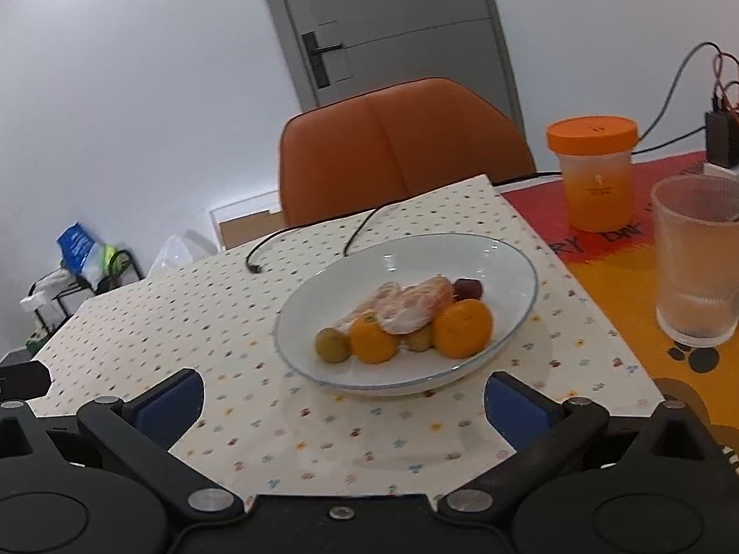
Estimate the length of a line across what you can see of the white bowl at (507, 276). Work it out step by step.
Physical span ≈ 20.1 cm
Opposite edges: (283, 357), (535, 273)
Span in the image = √((535 − 283)² + (357 − 273)²) = 266 px
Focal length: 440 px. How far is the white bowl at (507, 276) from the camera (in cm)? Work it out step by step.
Distance = focal length × physical span / span in the image = 440 × 20.1 / 266 = 33.2 cm
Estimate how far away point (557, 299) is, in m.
0.33
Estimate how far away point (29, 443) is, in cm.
6.3
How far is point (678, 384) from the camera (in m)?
0.22
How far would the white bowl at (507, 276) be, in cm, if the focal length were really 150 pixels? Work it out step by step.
Distance = focal length × physical span / span in the image = 150 × 20.1 / 266 = 11.3 cm
